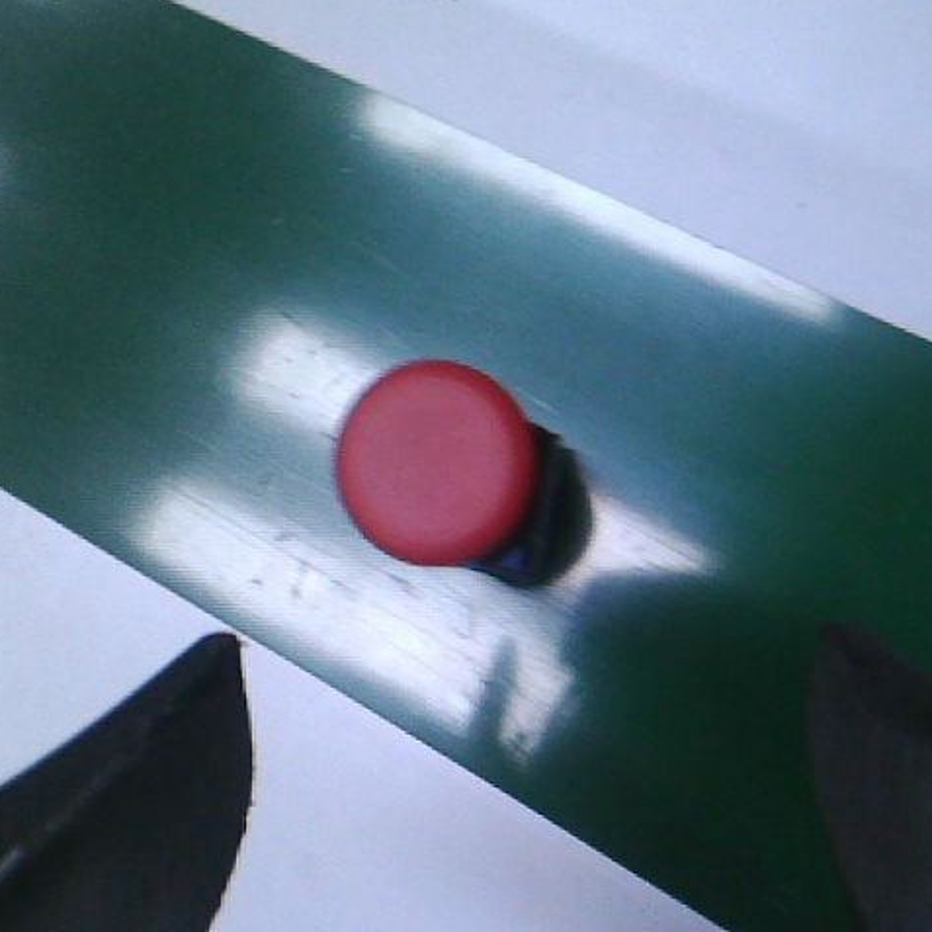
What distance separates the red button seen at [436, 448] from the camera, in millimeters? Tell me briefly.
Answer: The red button seen at [436, 448] appears at a camera distance of 160 millimeters.
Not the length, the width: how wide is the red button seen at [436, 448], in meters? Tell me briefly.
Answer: The physical width of the red button seen at [436, 448] comes out to 0.03 meters.
